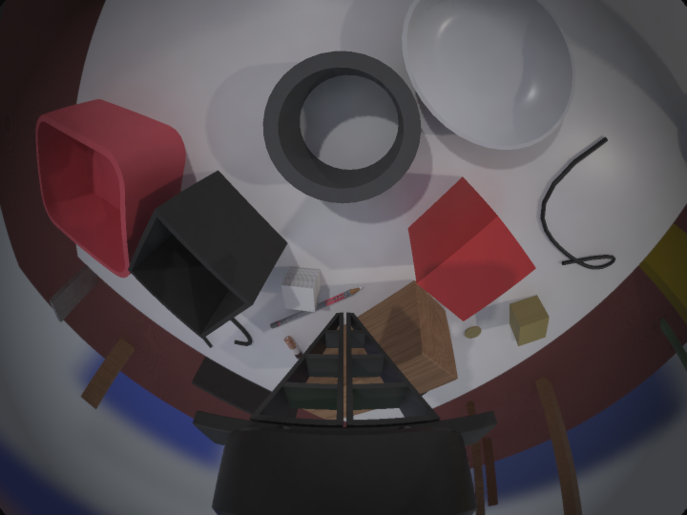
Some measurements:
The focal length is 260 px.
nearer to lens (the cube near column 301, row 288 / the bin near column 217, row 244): the bin
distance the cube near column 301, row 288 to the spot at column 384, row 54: 207 mm
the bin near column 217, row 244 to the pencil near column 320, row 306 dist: 140 mm
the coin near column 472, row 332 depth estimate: 285 mm
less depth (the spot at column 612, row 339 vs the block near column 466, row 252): the block near column 466, row 252
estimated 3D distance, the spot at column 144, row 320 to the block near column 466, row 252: 2390 mm
